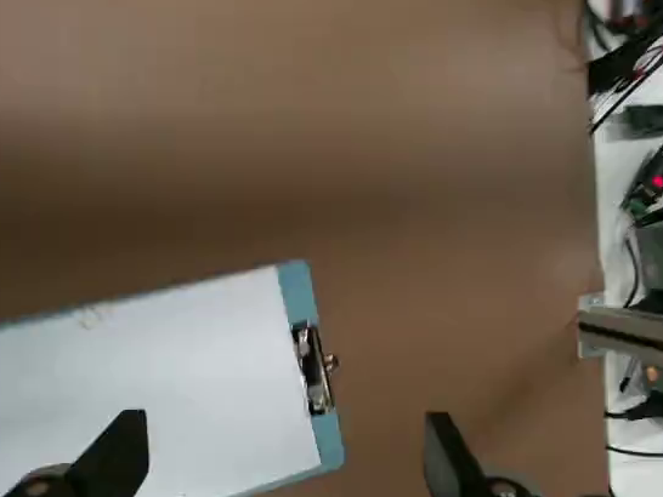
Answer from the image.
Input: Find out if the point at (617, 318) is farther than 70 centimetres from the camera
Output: no
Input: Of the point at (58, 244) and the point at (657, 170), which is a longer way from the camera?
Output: the point at (657, 170)
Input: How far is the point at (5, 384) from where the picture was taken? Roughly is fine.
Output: 40 centimetres
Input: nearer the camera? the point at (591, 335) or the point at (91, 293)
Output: the point at (91, 293)
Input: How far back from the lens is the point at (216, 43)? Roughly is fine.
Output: 45 centimetres
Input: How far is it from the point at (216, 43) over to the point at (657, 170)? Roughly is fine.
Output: 53 centimetres
